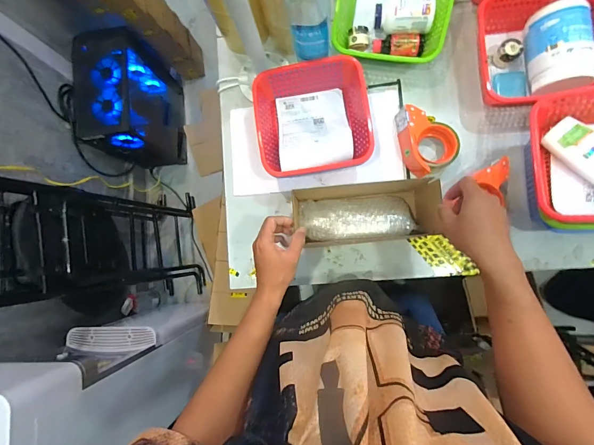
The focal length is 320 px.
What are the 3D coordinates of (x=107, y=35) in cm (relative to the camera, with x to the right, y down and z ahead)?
(-73.3, -72.3, 125.2)

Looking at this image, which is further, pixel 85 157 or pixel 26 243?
pixel 85 157

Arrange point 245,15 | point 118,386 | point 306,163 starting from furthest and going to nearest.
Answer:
point 118,386 → point 306,163 → point 245,15

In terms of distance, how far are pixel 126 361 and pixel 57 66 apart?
3.468 feet

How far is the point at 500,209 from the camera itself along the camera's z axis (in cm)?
44.7

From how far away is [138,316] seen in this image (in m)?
1.338

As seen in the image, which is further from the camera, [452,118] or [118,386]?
[118,386]

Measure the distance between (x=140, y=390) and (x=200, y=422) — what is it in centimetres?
60.2

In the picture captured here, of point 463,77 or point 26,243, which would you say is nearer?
point 463,77

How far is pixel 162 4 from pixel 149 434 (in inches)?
60.63

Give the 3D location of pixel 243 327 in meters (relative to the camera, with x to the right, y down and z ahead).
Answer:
(-0.081, 0.158, 0.487)

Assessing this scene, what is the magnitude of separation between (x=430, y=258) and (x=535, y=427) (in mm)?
379

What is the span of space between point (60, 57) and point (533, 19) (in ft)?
4.763

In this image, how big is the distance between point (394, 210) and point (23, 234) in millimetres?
912

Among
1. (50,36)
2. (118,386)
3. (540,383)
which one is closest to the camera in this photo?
(540,383)

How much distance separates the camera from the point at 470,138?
2.328ft

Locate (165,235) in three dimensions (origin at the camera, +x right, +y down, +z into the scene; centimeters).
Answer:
(-64.2, 6.4, 158.1)

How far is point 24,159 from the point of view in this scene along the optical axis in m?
1.019

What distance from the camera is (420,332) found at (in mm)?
604

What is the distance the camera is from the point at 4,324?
33.81 inches

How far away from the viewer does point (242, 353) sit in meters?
0.467

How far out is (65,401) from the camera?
621 mm

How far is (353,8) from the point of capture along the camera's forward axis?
0.742 m
